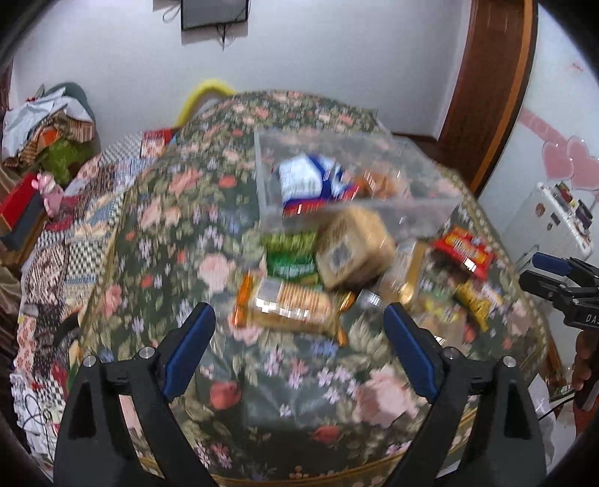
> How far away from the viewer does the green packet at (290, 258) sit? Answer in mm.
223 mm.
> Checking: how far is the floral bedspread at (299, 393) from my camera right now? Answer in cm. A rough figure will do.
16 cm.
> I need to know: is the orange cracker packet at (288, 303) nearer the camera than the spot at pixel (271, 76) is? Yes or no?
Yes.
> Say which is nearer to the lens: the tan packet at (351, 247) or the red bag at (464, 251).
The tan packet.
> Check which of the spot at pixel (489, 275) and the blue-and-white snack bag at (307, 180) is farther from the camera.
The spot at pixel (489, 275).
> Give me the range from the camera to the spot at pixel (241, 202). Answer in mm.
302 mm.
